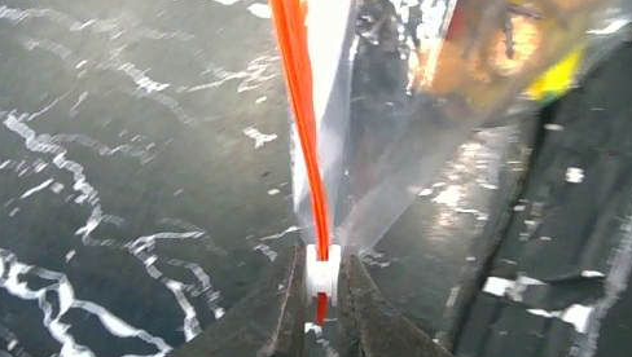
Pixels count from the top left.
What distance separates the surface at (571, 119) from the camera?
30.5 cm
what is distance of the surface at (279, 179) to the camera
30.8 cm
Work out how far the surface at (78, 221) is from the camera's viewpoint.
31.1 cm
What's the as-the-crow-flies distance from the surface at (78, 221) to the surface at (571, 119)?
27.8 cm
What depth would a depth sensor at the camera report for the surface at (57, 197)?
31.1 cm
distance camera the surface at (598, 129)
30.4 cm
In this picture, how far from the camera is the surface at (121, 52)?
30.9 cm
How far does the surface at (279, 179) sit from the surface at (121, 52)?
11.1 cm
